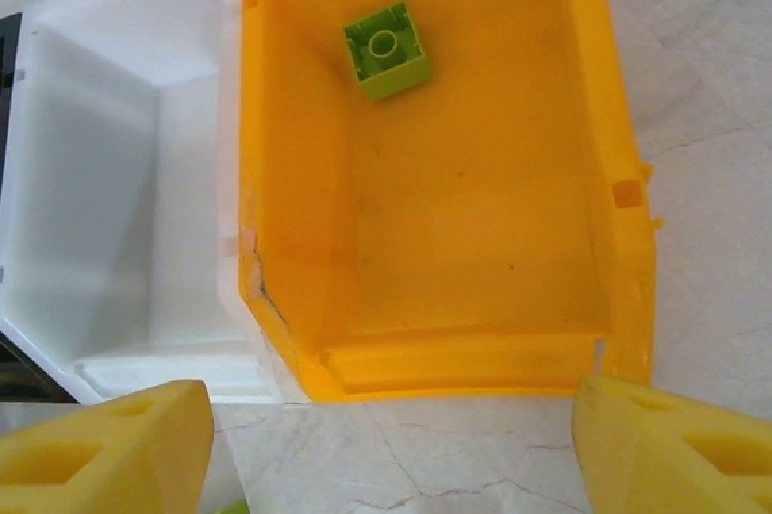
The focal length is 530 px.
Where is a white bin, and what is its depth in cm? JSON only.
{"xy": [115, 295], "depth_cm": 25.9}
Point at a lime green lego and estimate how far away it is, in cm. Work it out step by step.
Location: (390, 58)
Opposite edges: (370, 16), (401, 90)
Size in pixels = √((401 − 370)² + (90 − 16)²) = 80 px
True size ≈ 3.6 cm
Depth = focal length × true size / size in pixels = 530 × 3.6 / 80 = 23.9 cm
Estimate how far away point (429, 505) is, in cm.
21.3
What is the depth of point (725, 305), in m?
0.190
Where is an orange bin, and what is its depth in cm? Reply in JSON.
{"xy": [446, 237], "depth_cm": 22.7}
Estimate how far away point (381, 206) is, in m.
0.240
